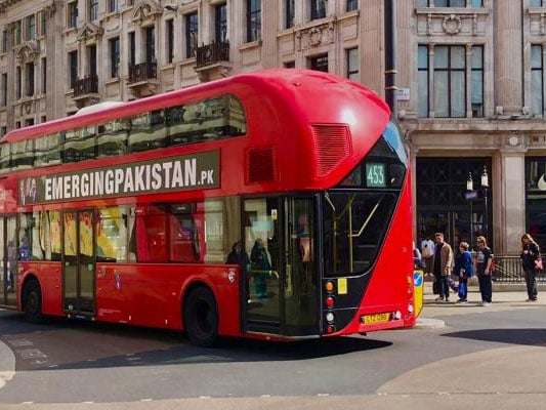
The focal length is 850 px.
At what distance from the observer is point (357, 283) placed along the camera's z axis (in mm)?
11855

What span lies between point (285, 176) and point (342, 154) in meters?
0.87

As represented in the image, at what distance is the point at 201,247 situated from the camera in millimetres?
13138

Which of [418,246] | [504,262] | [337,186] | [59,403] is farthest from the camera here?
[418,246]

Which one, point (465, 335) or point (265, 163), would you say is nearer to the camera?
point (265, 163)

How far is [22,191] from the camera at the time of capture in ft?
59.3

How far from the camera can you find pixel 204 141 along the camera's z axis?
13.1 m

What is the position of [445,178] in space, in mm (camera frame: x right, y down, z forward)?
(6717, -1019, 33159)

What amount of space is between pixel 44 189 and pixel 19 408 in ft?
28.8

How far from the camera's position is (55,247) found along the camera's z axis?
672 inches

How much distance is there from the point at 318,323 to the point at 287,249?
1077 millimetres

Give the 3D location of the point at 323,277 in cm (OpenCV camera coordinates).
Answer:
(68, 98, 1151)

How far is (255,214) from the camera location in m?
12.1

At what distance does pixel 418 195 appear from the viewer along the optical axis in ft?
109

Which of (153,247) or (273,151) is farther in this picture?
(153,247)

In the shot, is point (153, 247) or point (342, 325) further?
point (153, 247)

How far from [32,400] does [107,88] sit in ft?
123

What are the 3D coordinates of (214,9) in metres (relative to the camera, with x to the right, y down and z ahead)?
(-2.70, -9.01, 39.26)

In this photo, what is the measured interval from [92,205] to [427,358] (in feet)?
22.9

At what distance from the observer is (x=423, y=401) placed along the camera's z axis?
8.81 metres

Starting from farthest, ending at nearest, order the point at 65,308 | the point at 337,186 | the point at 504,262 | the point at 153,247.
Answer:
the point at 504,262 → the point at 65,308 → the point at 153,247 → the point at 337,186

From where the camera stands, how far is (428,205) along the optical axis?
109 feet

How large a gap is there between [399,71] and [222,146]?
807 inches
